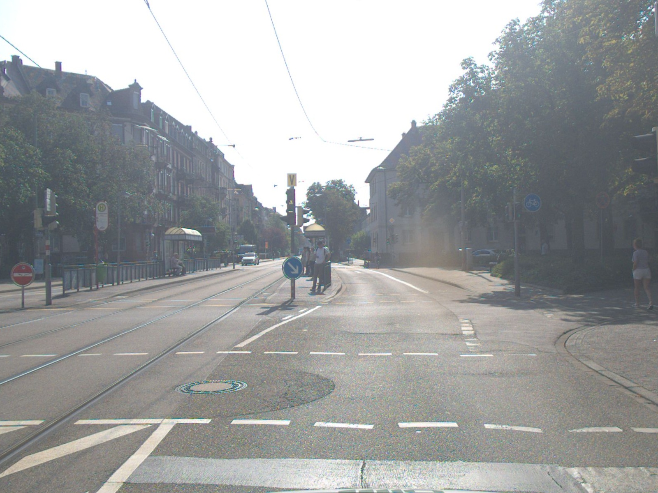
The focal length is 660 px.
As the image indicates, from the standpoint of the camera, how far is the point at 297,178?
69.0ft

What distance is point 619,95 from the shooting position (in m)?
17.6

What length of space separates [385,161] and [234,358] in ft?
225

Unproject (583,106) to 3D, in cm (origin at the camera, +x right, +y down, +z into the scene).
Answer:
(962, -506, 2473)

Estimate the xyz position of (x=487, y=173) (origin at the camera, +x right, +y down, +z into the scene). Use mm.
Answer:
(7189, -3135, 29876)

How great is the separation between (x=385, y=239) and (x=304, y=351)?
66338 mm

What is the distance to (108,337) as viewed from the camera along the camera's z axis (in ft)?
40.4

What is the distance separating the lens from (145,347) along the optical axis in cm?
1078

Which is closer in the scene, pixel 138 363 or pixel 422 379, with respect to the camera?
pixel 422 379

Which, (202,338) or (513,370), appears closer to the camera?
(513,370)

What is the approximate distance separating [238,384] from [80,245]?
53375mm

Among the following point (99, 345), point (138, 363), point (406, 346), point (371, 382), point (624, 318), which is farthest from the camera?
point (624, 318)

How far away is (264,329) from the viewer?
12.9 m

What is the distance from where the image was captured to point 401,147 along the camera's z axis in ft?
256

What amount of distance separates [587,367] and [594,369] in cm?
26

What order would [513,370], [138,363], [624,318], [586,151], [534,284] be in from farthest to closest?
[586,151]
[534,284]
[624,318]
[138,363]
[513,370]

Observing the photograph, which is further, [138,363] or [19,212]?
[19,212]

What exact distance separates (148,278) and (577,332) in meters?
27.6

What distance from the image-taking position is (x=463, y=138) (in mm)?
27279

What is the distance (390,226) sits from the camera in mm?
71310

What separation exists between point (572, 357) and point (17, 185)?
117ft

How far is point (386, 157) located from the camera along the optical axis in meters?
77.1

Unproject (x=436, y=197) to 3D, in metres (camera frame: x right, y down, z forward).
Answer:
(9.24, -4.03, 56.98)
